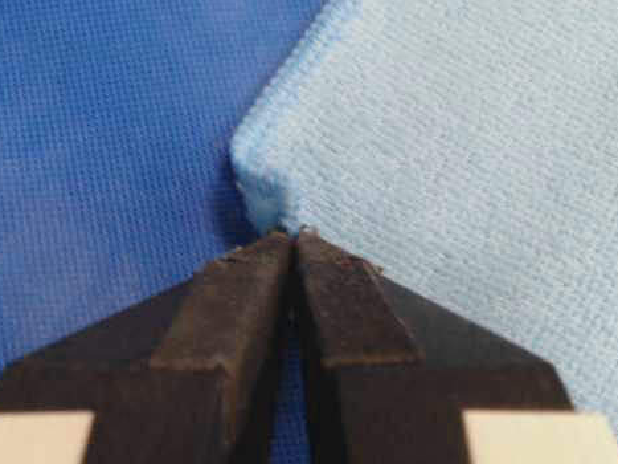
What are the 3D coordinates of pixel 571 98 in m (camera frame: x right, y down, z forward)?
(0.053, -0.027, 0.170)

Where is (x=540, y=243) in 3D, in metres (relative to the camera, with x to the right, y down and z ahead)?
(0.044, 0.002, 0.161)

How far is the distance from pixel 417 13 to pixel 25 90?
0.081 m

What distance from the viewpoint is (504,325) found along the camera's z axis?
0.433ft

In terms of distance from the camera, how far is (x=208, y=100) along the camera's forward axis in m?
0.166

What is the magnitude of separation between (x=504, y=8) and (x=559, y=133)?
0.096 ft

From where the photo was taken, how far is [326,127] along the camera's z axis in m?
0.165

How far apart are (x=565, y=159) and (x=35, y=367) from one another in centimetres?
11.8

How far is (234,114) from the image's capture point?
166 mm

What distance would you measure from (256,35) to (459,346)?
10.2 cm

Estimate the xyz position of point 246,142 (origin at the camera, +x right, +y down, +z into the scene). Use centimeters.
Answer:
(-1.2, -1.7, 16.2)

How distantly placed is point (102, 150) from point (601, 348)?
0.101 metres

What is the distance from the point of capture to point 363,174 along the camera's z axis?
0.163m

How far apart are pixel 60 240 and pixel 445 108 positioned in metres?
0.079

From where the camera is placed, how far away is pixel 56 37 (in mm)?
169

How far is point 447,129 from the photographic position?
167 millimetres

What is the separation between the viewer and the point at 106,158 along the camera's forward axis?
0.162 m

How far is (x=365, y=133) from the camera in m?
0.166
